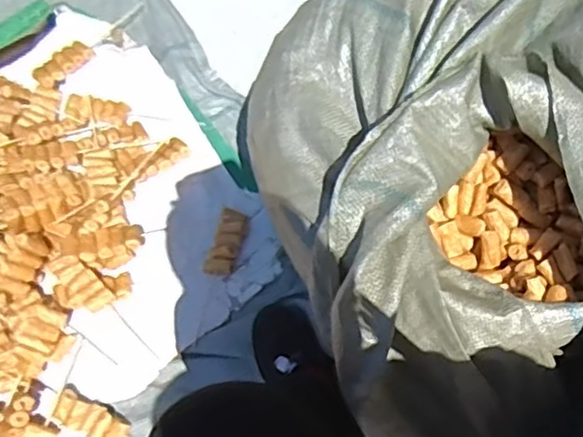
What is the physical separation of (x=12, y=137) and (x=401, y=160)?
717 millimetres

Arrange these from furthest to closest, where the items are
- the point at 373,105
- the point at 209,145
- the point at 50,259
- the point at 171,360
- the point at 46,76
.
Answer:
the point at 46,76 > the point at 209,145 > the point at 50,259 > the point at 171,360 > the point at 373,105

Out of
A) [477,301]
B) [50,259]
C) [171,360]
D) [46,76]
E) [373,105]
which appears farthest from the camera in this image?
[46,76]

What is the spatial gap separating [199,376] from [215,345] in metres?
0.049

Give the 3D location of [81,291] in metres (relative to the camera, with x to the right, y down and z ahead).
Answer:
(-0.284, 0.113, 0.956)

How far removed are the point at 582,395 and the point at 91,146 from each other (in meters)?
0.845

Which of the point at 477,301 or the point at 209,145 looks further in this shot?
the point at 209,145

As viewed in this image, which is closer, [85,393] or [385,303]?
[385,303]

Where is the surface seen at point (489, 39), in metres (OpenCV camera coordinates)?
(0.203, -0.180, 0.621)

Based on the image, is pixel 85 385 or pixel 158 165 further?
pixel 158 165

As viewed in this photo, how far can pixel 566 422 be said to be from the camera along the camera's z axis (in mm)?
646

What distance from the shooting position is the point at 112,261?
967 mm

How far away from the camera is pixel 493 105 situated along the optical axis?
2.122 feet

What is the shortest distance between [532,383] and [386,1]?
454mm

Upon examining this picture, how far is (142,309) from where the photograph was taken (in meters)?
0.947

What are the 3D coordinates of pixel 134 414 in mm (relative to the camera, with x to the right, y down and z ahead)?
(-206, 273, 873)

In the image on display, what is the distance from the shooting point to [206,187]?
3.434 feet

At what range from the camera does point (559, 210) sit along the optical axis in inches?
26.31

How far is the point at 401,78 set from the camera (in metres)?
0.680

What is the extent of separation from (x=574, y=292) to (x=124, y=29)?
0.940 meters

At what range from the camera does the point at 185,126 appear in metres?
1.117

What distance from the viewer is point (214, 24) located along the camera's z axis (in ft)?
4.066

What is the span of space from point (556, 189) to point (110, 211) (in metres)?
0.651
